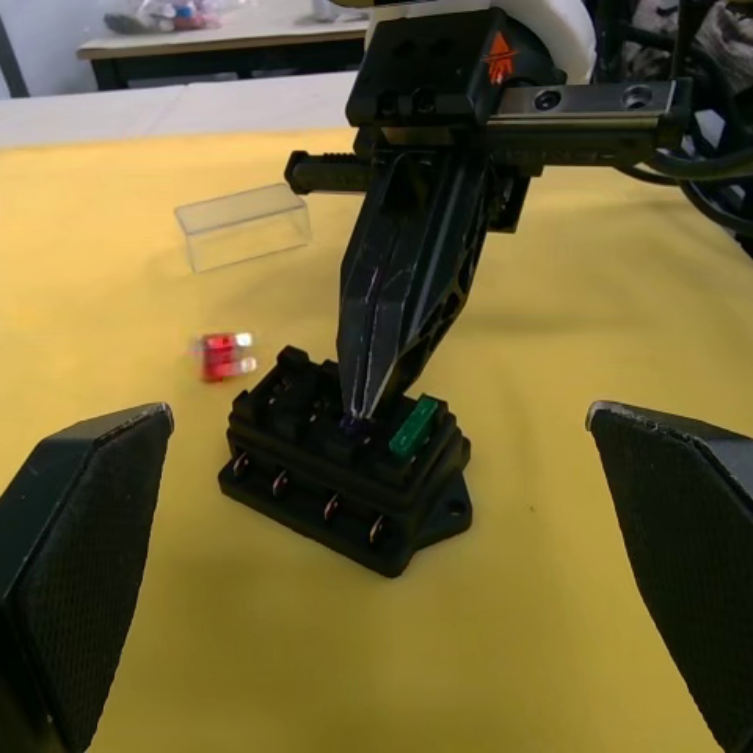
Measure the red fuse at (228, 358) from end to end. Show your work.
Real size ≈ 1.8 cm
Edges: (226, 333), (230, 377)
Size in the image = √((230 − 226)² + (377 − 333)²) = 44 px
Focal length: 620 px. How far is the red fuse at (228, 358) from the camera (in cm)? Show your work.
Depth = focal length × real size ÷ size in the image = 620 × 1.8 ÷ 44 = 25.4 cm
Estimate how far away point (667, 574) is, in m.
0.081
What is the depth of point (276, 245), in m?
0.329
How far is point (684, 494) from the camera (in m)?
0.076
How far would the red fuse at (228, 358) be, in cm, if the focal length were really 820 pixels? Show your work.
Depth = focal length × real size ÷ size in the image = 820 × 1.8 ÷ 44 = 33.5 cm
